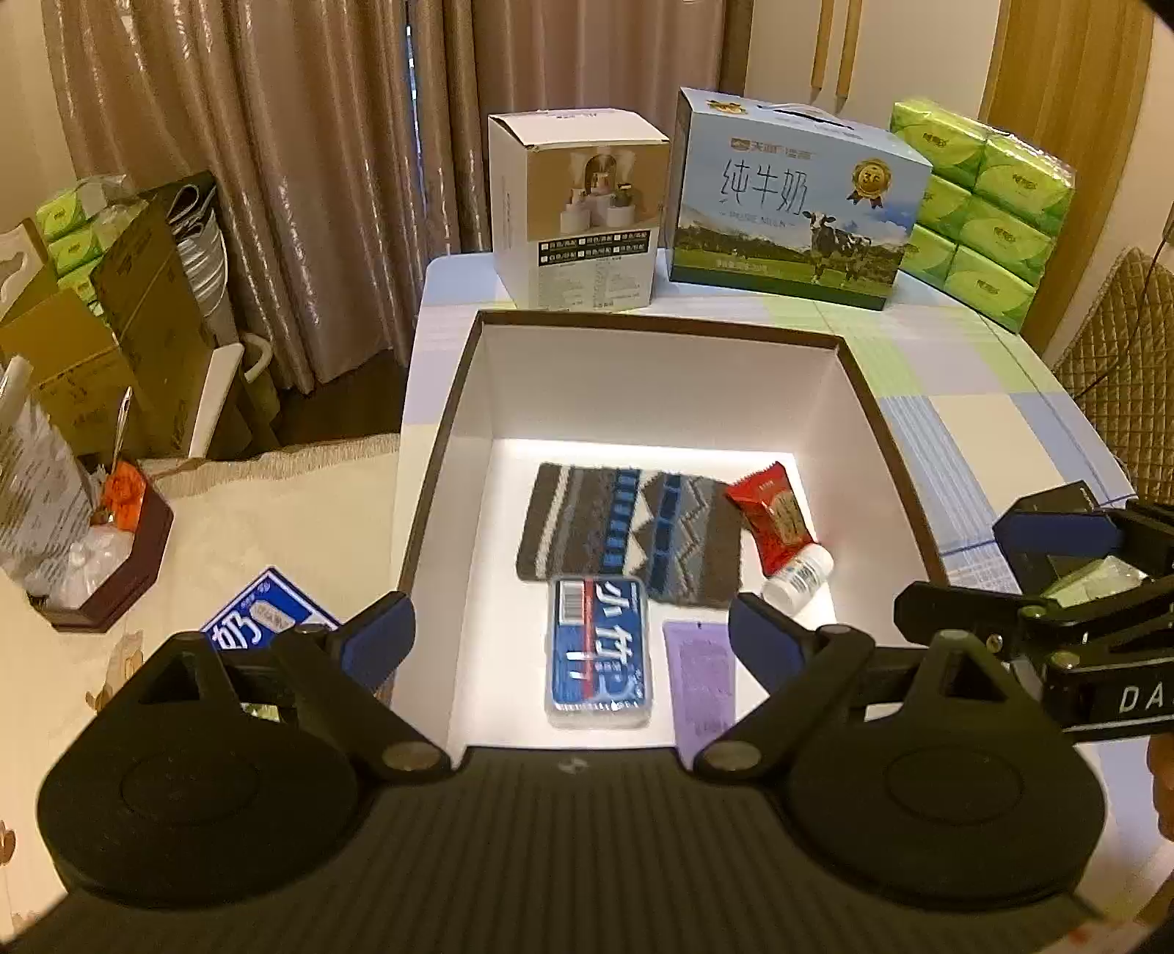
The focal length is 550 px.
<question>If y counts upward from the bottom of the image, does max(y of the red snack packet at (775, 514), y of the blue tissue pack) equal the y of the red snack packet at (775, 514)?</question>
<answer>yes</answer>
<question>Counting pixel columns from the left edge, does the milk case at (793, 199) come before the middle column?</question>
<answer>no</answer>
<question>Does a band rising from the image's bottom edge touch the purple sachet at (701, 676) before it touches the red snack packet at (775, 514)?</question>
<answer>yes</answer>
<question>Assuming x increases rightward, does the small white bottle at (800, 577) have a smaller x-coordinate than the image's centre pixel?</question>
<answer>no</answer>
